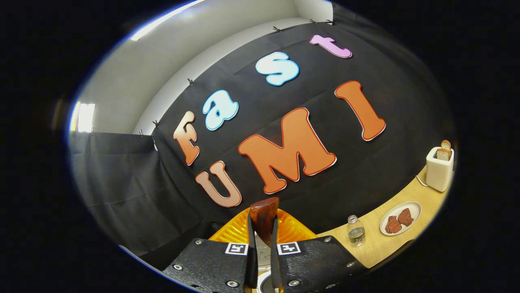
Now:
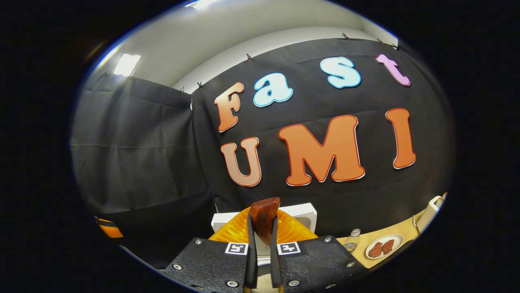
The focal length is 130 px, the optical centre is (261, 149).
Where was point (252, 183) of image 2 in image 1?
[236, 202]
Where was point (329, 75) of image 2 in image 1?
[267, 76]
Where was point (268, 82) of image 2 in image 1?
[213, 102]
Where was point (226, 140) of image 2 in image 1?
[197, 171]
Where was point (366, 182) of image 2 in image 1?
[342, 164]
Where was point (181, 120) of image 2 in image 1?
[151, 164]
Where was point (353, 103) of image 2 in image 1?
[298, 95]
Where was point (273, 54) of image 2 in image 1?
[211, 71]
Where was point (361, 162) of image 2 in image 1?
[327, 148]
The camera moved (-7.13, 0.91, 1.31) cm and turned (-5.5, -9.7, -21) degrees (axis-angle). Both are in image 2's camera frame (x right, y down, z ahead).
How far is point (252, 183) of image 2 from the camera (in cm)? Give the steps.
In image 1: (236, 202)
Lens distortion: too large to triangulate
Estimated depth ≈ 70.4 cm
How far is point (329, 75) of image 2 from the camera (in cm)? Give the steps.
In image 1: (267, 76)
Lens distortion: too large to triangulate
Estimated depth ≈ 46.2 cm
